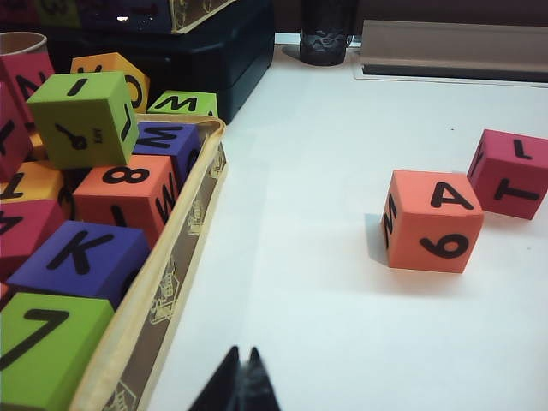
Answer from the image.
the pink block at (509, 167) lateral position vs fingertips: right 18.2 cm
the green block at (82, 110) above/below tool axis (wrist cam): up 1.0 cm
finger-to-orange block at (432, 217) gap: 18.7 cm
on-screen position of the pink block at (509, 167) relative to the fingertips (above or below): above
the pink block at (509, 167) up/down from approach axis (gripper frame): down 4.0 cm
